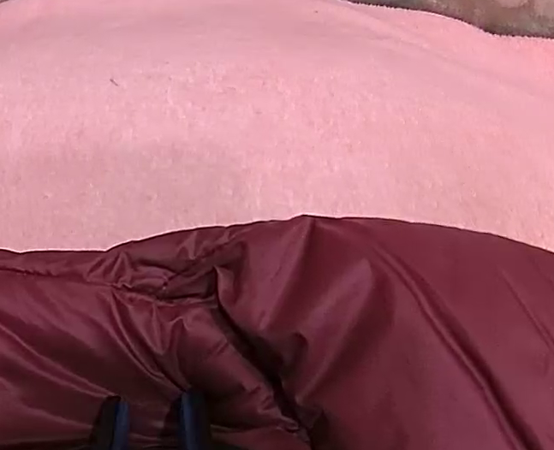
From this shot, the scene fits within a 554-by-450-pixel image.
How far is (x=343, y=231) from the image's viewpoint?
0.12 metres

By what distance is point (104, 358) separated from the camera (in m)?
0.11

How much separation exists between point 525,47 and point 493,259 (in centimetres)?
19.2

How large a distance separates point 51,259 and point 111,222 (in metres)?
0.02

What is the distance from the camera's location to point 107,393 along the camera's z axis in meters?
0.11

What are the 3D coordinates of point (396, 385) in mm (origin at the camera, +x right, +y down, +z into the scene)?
(24, 30, 96)

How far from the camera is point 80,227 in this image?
0.14 metres

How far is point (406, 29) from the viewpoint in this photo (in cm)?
23.7

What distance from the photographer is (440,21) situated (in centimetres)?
25.2

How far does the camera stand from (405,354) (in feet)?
0.32

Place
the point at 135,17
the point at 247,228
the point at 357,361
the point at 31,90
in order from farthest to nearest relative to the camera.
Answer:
the point at 135,17 → the point at 31,90 → the point at 247,228 → the point at 357,361

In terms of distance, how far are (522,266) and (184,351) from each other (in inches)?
3.16

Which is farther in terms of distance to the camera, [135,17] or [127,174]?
[135,17]

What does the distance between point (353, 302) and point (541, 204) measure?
9.4 centimetres

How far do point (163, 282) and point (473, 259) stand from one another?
0.07 meters

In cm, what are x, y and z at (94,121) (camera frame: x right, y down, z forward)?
(-5.9, -3.5, 16.4)

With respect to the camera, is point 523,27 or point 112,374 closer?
point 112,374

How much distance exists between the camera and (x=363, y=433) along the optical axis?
0.309ft

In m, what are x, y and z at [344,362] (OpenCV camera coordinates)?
(0.014, 0.027, 0.101)

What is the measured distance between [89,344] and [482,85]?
0.19 m

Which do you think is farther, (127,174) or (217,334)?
(127,174)

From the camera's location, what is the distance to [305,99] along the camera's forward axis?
175 millimetres

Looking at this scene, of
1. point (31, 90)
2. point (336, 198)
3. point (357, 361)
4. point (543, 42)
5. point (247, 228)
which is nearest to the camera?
point (357, 361)
